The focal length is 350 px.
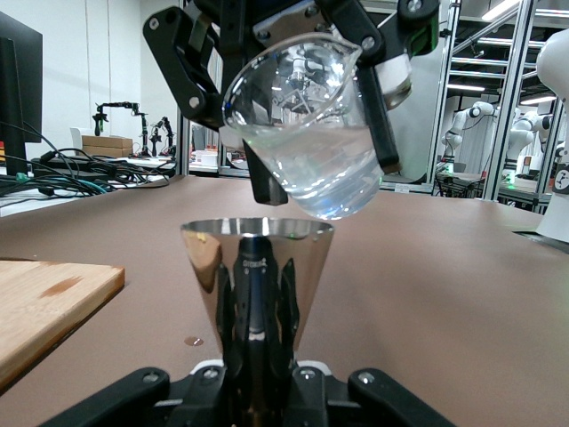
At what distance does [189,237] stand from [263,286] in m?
0.029

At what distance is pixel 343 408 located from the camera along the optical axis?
0.106 meters

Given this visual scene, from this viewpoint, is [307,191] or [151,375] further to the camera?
[307,191]

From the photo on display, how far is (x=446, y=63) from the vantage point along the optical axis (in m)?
1.787

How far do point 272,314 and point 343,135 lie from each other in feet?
0.375

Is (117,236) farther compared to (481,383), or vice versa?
(117,236)

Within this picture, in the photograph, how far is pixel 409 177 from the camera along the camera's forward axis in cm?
221.8

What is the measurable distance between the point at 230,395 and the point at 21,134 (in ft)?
3.153

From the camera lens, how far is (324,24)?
202mm

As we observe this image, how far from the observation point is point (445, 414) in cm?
19.4

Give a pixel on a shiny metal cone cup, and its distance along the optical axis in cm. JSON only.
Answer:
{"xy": [259, 258], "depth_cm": 10.4}

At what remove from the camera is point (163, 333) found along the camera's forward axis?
25.2 cm

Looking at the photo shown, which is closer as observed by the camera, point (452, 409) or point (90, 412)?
point (90, 412)

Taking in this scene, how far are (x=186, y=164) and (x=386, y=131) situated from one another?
4.004 ft

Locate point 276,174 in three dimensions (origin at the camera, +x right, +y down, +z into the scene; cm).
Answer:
(-0.6, -2.3, 18.7)

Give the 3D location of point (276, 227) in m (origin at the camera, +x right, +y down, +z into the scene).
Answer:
(-0.006, 0.005, 0.166)

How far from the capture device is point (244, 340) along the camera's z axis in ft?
0.349

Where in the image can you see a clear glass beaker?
[307, 124]

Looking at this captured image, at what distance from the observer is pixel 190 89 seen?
0.199 meters
